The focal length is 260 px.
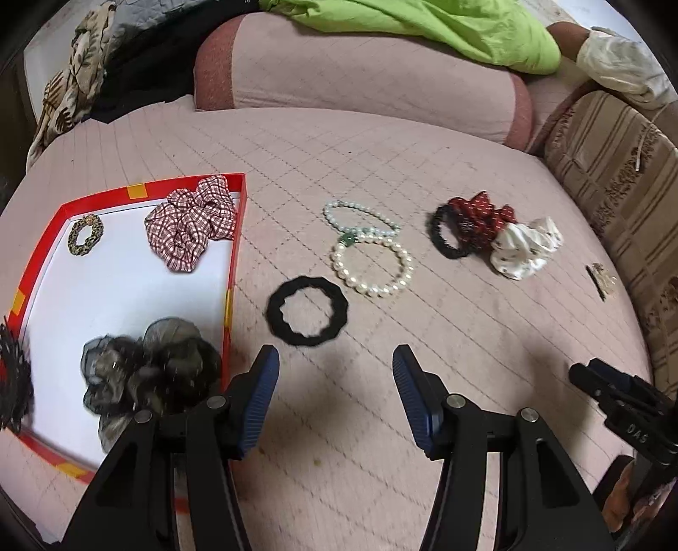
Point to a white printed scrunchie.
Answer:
(526,248)

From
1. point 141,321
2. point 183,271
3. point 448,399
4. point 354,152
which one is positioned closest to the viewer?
point 448,399

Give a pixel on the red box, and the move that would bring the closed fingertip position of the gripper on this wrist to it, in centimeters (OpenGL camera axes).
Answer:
[235, 237], offset (-7.5, 6.9, -5.2)

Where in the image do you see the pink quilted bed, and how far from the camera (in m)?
(424, 161), 0.327 m

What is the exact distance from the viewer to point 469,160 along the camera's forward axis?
14.20 inches

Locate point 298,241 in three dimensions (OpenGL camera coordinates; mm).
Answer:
(-33, 37, -222)

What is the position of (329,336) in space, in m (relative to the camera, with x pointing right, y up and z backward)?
(-0.005, -0.037, -0.178)

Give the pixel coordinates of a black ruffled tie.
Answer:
(449, 237)

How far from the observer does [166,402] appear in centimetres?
9.4

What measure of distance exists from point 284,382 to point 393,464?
9.1cm

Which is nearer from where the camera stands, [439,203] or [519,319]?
[519,319]

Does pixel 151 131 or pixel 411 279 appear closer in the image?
pixel 411 279

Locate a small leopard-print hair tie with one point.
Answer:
(86, 234)

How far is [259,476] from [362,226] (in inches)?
8.77

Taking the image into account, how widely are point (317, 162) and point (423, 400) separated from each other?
284 mm

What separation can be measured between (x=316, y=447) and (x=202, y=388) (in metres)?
0.078

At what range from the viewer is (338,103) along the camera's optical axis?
41.7cm

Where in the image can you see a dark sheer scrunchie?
(144, 373)

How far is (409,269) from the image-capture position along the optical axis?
21.8 cm

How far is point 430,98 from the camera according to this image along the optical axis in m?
0.406

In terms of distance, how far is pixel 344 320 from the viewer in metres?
0.187

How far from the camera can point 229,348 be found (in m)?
0.152

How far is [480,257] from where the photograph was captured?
0.809ft
